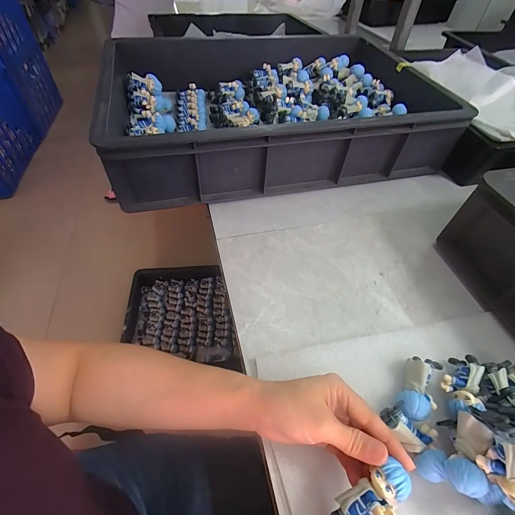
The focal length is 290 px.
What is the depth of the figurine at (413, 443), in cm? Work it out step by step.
Endpoints: (393, 406), (444, 481)
Real span ≈ 8.2 cm
Apparent span = sqrt((444 - 393)^2 + (481 - 406)^2) = 91 px
Distance from the camera = focal length * real span / apparent span = 290 * 8.2 / 91 = 26.1 cm
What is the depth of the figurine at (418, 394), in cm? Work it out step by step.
Endpoints: (428, 360), (412, 421)
Real span ≈ 6.4 cm
Apparent span = sqrt((428 - 412)^2 + (421 - 360)^2) = 63 px
Distance from the camera = focal length * real span / apparent span = 290 * 6.4 / 63 = 29.5 cm
